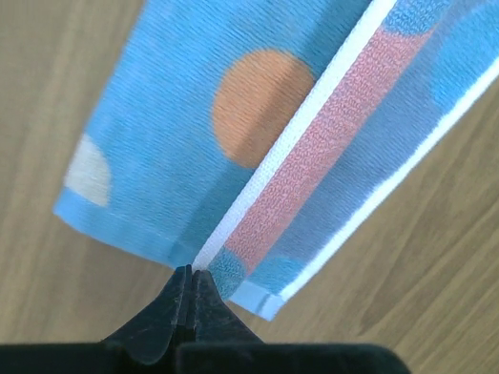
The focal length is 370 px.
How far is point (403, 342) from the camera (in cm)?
20.6
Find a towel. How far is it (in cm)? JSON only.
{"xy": [254, 126], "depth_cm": 16.2}
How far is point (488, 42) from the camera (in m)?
0.142
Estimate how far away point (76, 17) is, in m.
0.148
